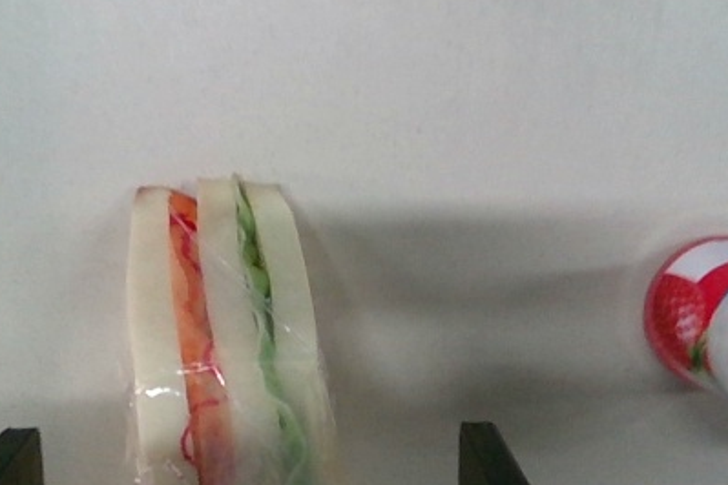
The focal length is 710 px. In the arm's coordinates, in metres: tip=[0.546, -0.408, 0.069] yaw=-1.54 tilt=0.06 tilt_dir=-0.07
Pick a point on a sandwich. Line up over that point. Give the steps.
Sandwich: at (234, 420)
Where the gripper would land: (247, 397)
Error right in the image ~ -0.003 m
Error up in the image ~ -0.004 m
Image right, in the arm's axes = (cos(yaw), sin(yaw)) = (cos(-1.54), sin(-1.54)) = (0.031, -1.000)
Image up, in the arm's axes = (-sin(yaw), cos(yaw)) = (1.000, 0.031)
Move = error right * image right + error up * image up = -0.003 * (0.031, -1.000) + (-0.004) * (1.000, 0.031) = (-0.004, 0.003) m
Goal = tip + move = (0.546, -0.408) + (-0.004, 0.003) = (0.542, -0.405) m
Distance to move = sqrt((-0.004)**2 + 0.003**2) = 0.005 m
Lined up already (within 0.02 m)? 0.005 < 0.02, so yes
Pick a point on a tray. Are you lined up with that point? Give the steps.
Tray: at (495, 119)
Where the gripper would land: (247, 397)
Error right in the image ~ 0.075 m
Error up in the image ~ 0.063 m
Image right, in the arm's axes = (cos(yaw), sin(yaw)) = (cos(-1.54), sin(-1.54)) = (0.031, -1.000)
Image up, in the arm's axes = (-sin(yaw), cos(yaw)) = (1.000, 0.031)
Move = error right * image right + error up * image up = 0.075 * (0.031, -1.000) + 0.063 * (1.000, 0.031) = (0.065, -0.073) m
Goal = tip + move = (0.546, -0.408) + (0.065, -0.073) = (0.611, -0.481) m
Distance to move = sqrt(0.065**2 + (-0.073)**2) = 0.098 m
Lined up (within 0.02 m)? 0.098 >= 0.02, so no
